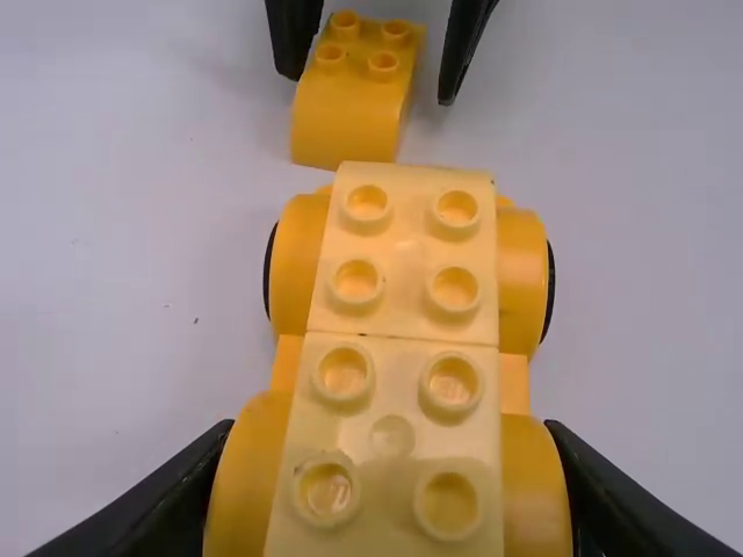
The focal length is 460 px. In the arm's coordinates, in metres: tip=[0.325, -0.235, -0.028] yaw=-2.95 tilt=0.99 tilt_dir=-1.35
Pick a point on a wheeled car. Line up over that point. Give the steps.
Wheeled car: pixel (399, 260)
Spot straight below the gripper: (383, 447)
Error right in the picture ≈ 0.005 m
Error up in the picture ≈ 0.026 m
Picture right, in the arm's axes = (cos(yaw), sin(yaw)) = (cos(-2.95), sin(-2.95)) = (-0.982, -0.190)
Picture up, in the arm's axes = (-sin(yaw), cos(yaw)) = (0.190, -0.982)
Move = error right * picture right + error up * picture up = 0.005 * (-0.982, -0.190) + 0.026 * (0.190, -0.982) = (0.000, -0.026) m
New position = tip + move = (0.325, -0.235) + (0.000, -0.026) = (0.325, -0.261) m
Length of the move = sqrt(0.000^2 + (-0.026)^2) = 0.026 m
Lined up to begin with (within 0.02 m)? 0.026 >= 0.02, so no
